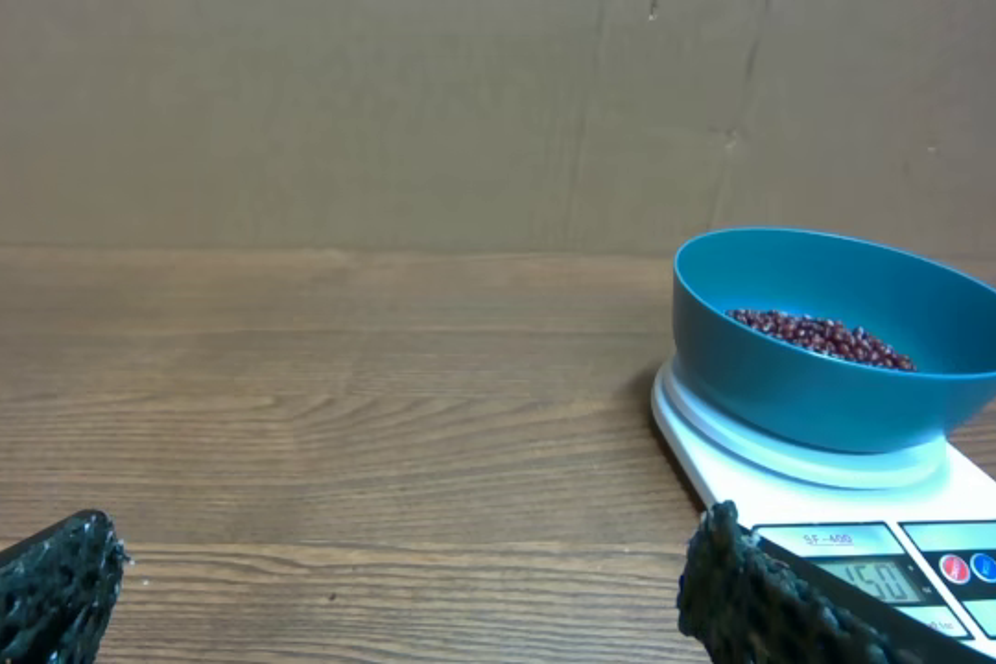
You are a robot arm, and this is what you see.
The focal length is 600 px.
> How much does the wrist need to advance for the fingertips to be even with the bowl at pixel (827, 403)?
I'd say 160 mm.
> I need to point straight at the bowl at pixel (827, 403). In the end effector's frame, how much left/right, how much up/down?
To line the gripper up with the bowl at pixel (827, 403) in its own frame, it should move 189 mm right and 75 mm down.
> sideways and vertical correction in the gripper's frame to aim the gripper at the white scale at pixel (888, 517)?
The sideways and vertical offset from the gripper's axis to the white scale at pixel (888, 517) is 229 mm right and 133 mm down.
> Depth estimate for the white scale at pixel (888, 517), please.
Somewhere near 286 mm.
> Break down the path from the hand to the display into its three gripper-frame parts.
Shift 207 mm right, 140 mm down and 120 mm forward.
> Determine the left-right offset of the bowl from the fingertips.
Best guess: 189 mm right.
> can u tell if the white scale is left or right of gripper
That's right.
